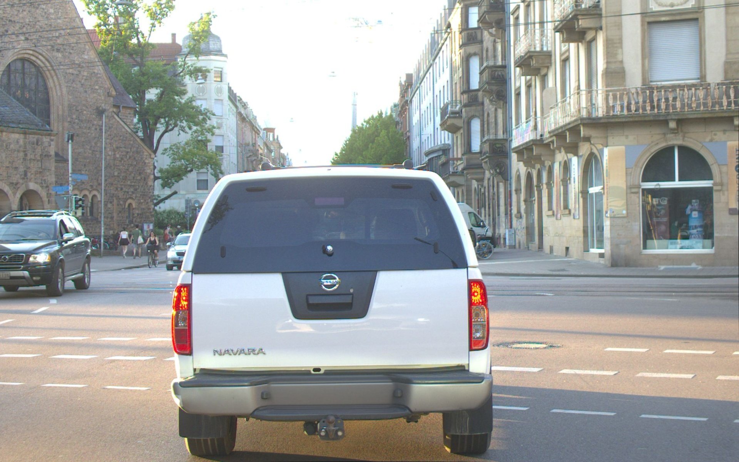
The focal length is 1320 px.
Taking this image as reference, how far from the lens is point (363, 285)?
22.6 ft

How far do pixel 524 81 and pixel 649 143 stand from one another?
2331 cm

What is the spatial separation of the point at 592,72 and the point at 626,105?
5.45 m

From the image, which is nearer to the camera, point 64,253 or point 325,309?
point 325,309

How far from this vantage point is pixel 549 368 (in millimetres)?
12485

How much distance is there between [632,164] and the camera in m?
41.4

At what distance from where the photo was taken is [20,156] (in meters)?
67.9

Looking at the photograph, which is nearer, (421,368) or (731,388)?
(421,368)

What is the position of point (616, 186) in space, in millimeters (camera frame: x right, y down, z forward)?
(8004, -1257, 42290)

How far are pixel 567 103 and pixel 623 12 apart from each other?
1027cm

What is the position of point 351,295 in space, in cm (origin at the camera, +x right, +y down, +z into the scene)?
(-8, 36, 686)

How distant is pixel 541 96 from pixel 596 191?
14127mm

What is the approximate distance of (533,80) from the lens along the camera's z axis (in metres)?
60.8

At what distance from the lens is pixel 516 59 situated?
6529cm

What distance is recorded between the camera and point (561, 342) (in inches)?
583

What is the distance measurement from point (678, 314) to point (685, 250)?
23.3 m

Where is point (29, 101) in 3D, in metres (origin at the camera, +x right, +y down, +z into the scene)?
(-18.07, -6.62, 70.72)

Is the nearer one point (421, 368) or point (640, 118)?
point (421, 368)

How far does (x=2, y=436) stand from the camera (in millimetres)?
9055

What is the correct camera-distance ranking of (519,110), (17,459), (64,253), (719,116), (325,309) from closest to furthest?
1. (325,309)
2. (17,459)
3. (64,253)
4. (719,116)
5. (519,110)

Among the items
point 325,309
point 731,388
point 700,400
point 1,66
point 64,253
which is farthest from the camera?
point 1,66

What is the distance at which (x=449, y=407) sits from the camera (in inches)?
268

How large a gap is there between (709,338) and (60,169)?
59.7m
